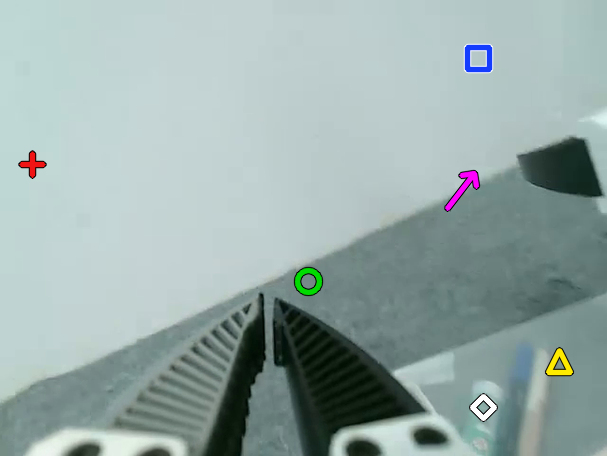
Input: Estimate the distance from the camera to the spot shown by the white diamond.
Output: About 27 centimetres.
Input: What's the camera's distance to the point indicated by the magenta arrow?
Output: About 59 centimetres.
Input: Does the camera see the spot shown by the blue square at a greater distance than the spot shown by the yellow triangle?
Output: Yes.
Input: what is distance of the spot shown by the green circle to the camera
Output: About 42 centimetres.
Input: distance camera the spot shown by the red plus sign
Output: About 40 centimetres.
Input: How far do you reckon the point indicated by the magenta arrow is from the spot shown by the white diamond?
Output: About 39 centimetres.
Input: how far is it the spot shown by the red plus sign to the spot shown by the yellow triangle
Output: About 46 centimetres.
